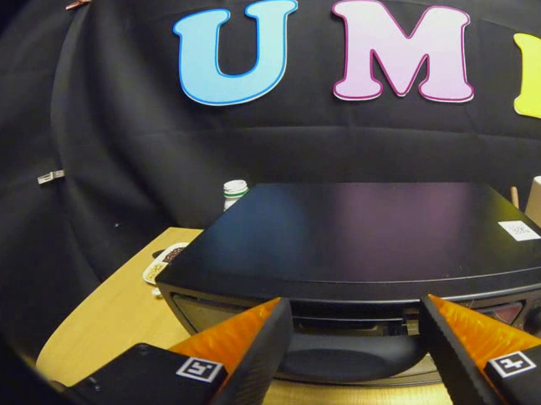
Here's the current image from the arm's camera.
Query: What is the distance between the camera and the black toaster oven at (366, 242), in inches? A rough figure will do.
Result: 8in
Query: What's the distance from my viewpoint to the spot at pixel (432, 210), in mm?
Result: 243mm
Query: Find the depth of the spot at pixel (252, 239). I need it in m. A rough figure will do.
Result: 0.25m
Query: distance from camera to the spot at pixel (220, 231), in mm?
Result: 267mm
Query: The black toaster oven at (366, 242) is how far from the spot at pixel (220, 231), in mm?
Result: 139mm
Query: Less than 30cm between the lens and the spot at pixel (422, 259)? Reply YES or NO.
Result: YES
